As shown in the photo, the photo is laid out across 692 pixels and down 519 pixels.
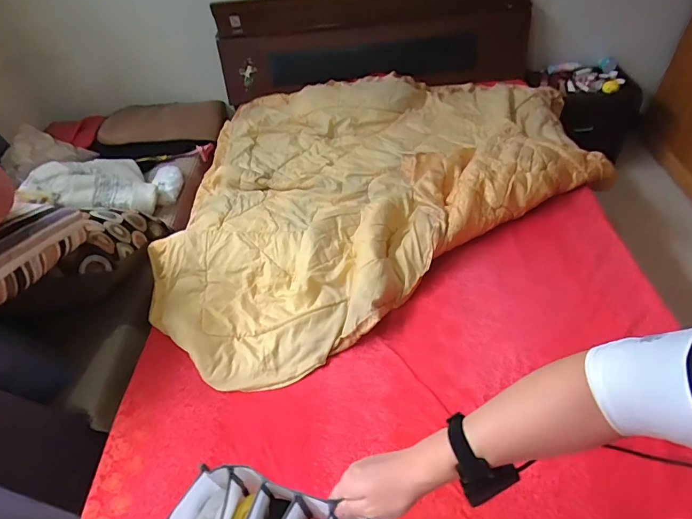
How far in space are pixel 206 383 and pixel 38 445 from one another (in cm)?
41.3

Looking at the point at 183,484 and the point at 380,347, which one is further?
the point at 380,347

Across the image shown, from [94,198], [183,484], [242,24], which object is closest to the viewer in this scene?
[183,484]

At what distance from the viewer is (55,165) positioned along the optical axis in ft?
6.34

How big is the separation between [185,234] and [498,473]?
126.5 centimetres

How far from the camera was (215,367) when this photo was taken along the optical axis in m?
1.15

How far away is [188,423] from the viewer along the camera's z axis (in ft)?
3.52

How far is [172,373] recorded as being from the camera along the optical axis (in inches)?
46.36

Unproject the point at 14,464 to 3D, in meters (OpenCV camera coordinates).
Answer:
(-0.784, 0.484, 0.984)

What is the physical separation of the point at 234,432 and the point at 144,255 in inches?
29.74

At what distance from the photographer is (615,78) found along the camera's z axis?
7.103ft

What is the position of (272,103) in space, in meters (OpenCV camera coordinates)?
(-0.409, -0.862, 2.304)

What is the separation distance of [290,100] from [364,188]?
870mm

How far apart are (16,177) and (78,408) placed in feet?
4.36

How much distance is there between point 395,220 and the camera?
1.43 m

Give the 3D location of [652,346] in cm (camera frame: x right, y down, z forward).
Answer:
(27.4, 7.8, 37.0)

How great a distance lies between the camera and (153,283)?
148.9 centimetres

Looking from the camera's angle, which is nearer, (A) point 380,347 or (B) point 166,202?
(A) point 380,347

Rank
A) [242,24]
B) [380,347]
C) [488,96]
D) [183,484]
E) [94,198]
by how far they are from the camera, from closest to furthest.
1. [183,484]
2. [380,347]
3. [94,198]
4. [488,96]
5. [242,24]

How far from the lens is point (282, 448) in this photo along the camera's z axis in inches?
40.00

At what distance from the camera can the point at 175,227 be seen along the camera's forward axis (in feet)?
5.81

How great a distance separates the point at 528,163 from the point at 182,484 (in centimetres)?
146.1

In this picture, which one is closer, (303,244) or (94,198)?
(303,244)
